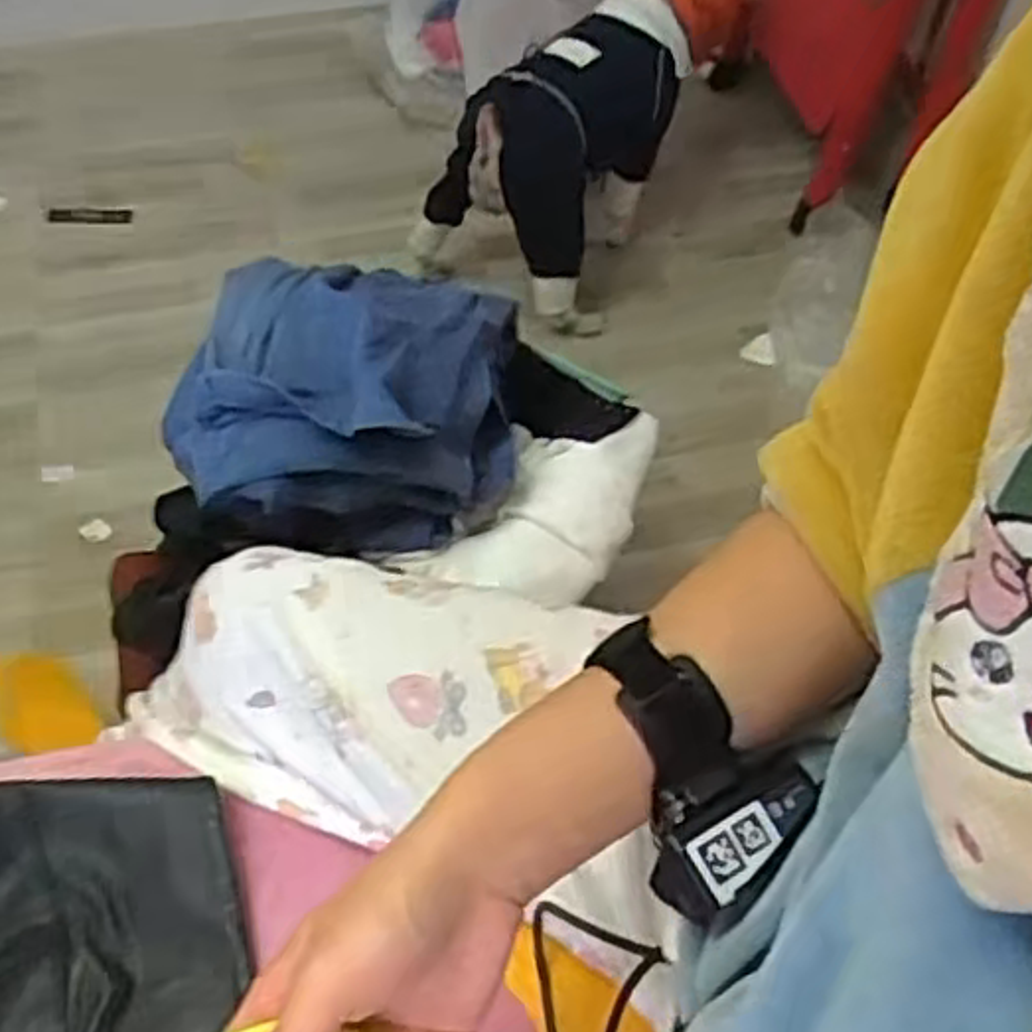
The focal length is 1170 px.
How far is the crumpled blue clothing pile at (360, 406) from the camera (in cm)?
94.8
